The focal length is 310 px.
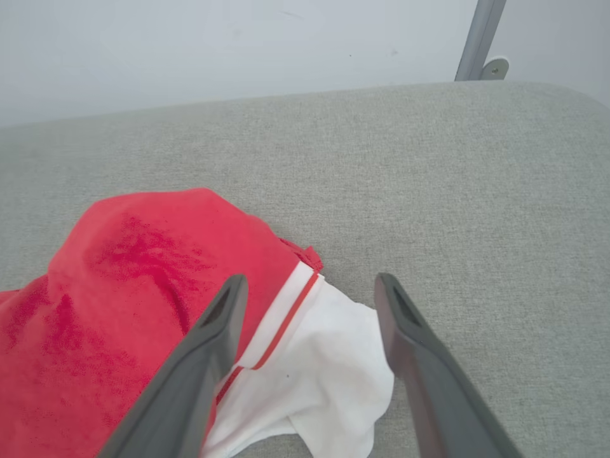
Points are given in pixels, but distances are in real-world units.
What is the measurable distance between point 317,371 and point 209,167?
0.206m

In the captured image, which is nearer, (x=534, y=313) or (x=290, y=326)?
(x=290, y=326)

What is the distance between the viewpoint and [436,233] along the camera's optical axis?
245 millimetres

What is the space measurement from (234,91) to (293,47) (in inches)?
4.74

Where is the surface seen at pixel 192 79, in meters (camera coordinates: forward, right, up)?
(0.492, -0.178, 0.236)

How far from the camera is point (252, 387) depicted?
0.658 ft

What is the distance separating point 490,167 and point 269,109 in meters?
0.231

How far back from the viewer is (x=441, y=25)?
43.7 cm

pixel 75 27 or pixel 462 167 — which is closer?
pixel 462 167

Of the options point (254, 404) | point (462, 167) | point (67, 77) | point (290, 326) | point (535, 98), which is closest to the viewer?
point (290, 326)

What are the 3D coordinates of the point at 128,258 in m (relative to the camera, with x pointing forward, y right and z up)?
(0.169, -0.096, -0.016)

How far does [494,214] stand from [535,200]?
0.139 feet

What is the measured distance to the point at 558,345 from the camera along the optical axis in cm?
20.3

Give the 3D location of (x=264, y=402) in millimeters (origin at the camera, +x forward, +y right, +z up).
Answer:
(196, -26, -109)

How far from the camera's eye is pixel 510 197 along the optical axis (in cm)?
26.1

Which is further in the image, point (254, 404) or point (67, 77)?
point (67, 77)

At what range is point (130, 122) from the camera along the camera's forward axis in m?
0.360

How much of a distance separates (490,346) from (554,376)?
42mm

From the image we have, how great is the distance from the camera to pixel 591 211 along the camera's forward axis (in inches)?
9.97

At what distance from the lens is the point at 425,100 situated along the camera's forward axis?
340 millimetres

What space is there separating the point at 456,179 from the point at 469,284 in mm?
97

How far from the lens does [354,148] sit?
29.8cm

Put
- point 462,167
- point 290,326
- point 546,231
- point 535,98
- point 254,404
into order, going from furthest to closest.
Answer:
point 535,98, point 462,167, point 546,231, point 254,404, point 290,326
